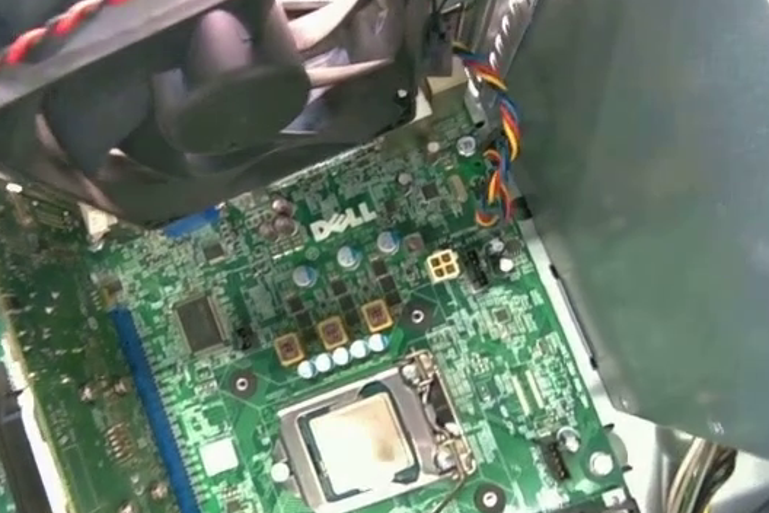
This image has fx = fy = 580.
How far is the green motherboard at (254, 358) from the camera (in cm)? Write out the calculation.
Real span ~ 18.2 cm
Edge pixels: (38, 422), (538, 276)
Span in the image = sqrt((538 - 38)**2 + (422 - 276)**2) = 521 px
Depth = focal length * real span / span in the image = 580 * 18.2 / 521 = 20.3 cm
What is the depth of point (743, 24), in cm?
9.3
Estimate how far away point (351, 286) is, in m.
0.23
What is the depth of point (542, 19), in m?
0.16
